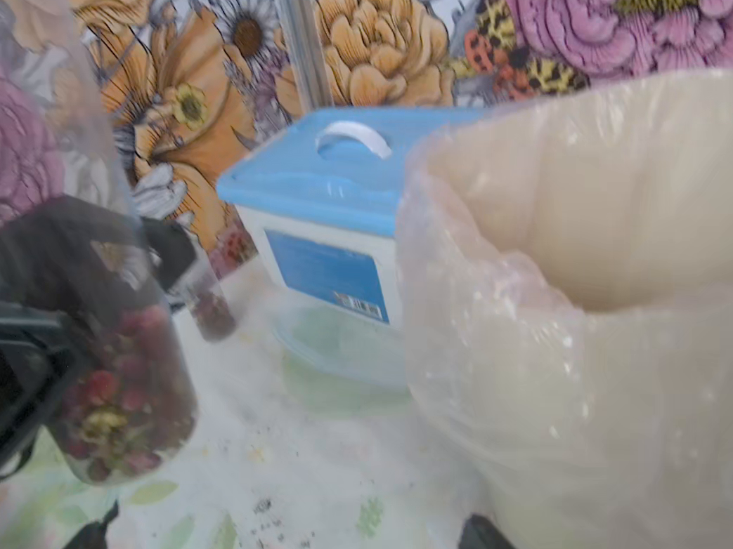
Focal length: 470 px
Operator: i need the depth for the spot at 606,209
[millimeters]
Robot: 400 millimeters
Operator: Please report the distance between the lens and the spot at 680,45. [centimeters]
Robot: 49.5 centimeters
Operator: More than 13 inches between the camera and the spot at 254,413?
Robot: yep
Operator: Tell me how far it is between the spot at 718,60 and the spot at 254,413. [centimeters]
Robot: 54.6 centimeters
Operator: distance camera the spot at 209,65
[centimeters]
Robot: 68.9 centimeters
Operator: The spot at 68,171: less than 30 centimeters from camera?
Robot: yep
